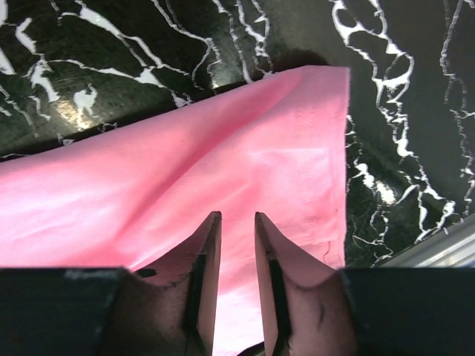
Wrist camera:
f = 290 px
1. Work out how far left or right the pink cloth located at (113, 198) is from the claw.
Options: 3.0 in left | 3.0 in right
3.0 in left
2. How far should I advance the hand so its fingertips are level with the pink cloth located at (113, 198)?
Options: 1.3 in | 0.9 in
0.9 in
